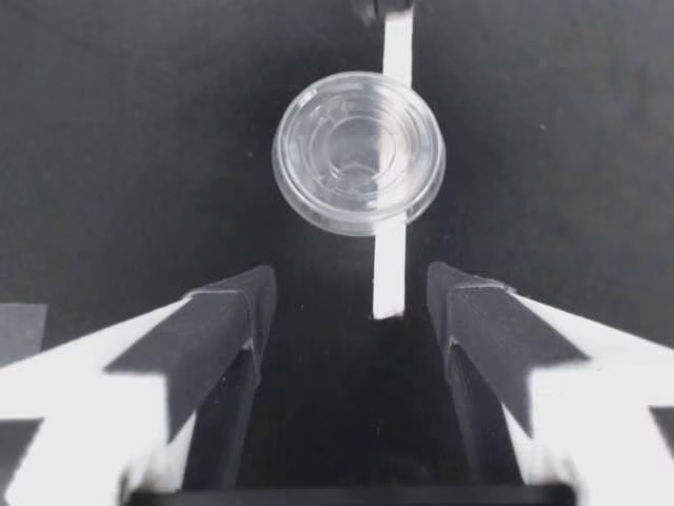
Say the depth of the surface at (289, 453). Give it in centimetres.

18.5

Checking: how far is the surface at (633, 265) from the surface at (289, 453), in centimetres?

11.5

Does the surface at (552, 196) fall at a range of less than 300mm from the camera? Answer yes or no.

Yes.

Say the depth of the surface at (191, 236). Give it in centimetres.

20.2

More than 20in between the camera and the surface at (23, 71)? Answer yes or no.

No.

